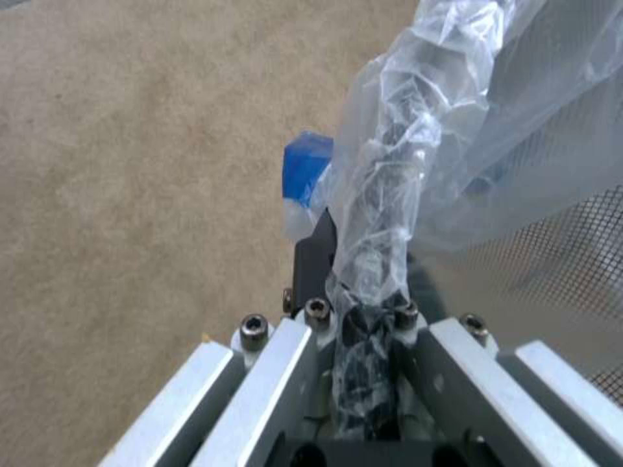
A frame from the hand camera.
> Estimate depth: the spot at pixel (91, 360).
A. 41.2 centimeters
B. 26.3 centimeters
A. 41.2 centimeters
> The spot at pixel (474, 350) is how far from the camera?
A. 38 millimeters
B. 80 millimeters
B. 80 millimeters
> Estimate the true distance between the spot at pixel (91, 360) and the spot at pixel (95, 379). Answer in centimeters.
2.0 centimeters
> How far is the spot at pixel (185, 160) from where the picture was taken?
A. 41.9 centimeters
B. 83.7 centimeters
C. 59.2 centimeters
C. 59.2 centimeters
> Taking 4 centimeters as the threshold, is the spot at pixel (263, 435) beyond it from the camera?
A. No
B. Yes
B. Yes
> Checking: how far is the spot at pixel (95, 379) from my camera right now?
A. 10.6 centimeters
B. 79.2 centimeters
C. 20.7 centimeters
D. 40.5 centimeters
D. 40.5 centimeters
